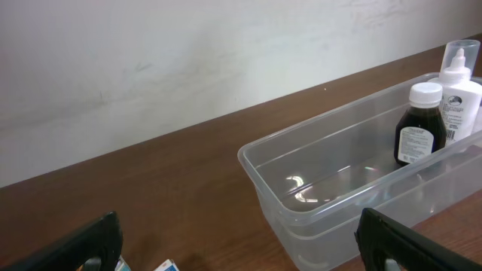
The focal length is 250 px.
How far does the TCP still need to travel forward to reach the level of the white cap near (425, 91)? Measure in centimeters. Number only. 20.2
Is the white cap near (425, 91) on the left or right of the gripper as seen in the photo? right
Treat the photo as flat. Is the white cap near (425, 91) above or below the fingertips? above
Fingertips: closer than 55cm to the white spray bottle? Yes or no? yes
